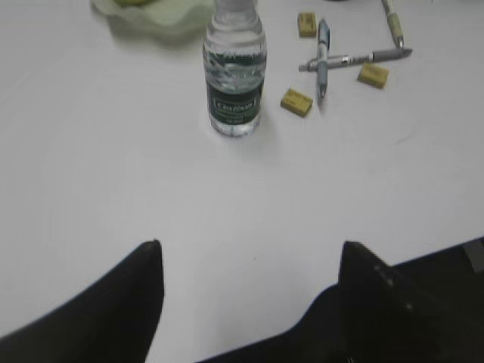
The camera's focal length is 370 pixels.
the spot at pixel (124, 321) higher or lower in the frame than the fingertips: lower
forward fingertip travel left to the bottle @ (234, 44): 0.22 m
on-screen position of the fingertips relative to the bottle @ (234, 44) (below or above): below
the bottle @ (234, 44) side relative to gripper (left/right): left
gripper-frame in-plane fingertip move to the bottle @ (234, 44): left by 0.01 m, then up by 0.06 m
